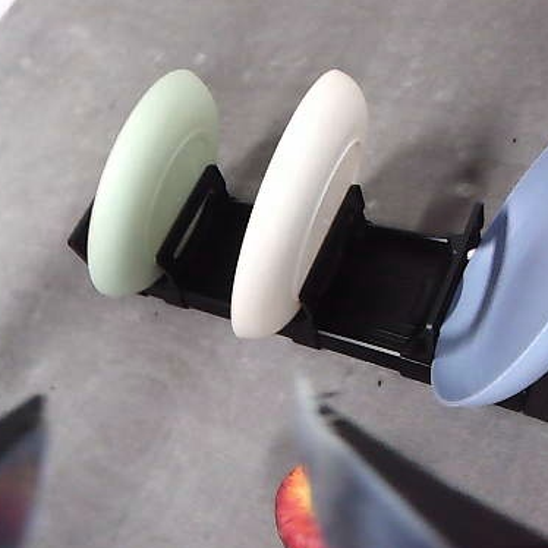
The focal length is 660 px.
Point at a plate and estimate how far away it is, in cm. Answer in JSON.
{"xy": [163, 148], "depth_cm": 48.0}
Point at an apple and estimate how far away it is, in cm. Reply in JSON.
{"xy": [298, 525], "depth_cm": 40.9}
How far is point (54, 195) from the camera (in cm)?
76.9
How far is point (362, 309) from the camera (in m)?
0.53
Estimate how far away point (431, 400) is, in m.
0.47
